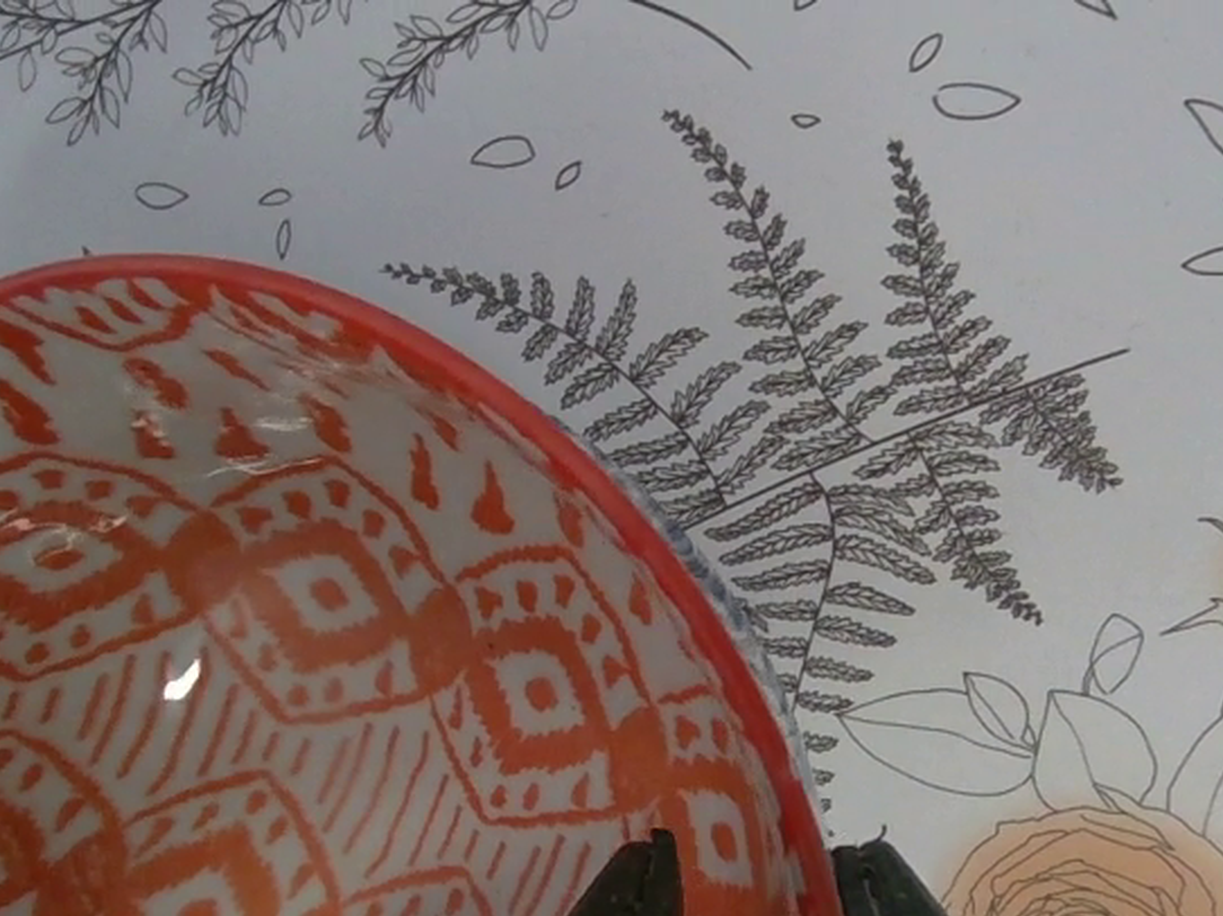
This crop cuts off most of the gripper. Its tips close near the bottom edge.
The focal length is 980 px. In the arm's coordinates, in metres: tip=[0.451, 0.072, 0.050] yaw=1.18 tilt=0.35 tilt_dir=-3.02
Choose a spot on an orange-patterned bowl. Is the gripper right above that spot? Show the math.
Orange-patterned bowl: at (181, 700)
Going straight down, the gripper lands at: (779, 820)
Error right in the picture ~ -0.076 m
Error up in the picture ~ 0.011 m
Picture right, in the arm's axes = (cos(yaw), sin(yaw)) = (cos(1.18), sin(1.18)) = (0.381, 0.925)
Picture up, in the arm's axes = (-sin(yaw), cos(yaw)) = (-0.925, 0.381)
Move = error right * picture right + error up * picture up = -0.076 * (0.381, 0.925) + 0.011 * (-0.925, 0.381) = (-0.039, -0.066) m
New position = tip + move = (0.451, 0.072) + (-0.039, -0.066) = (0.412, 0.006) m
Distance to move = sqrt((-0.039)**2 + (-0.066)**2) = 0.077 m
Lined up (within 0.02 m)? 0.077 >= 0.02, so no
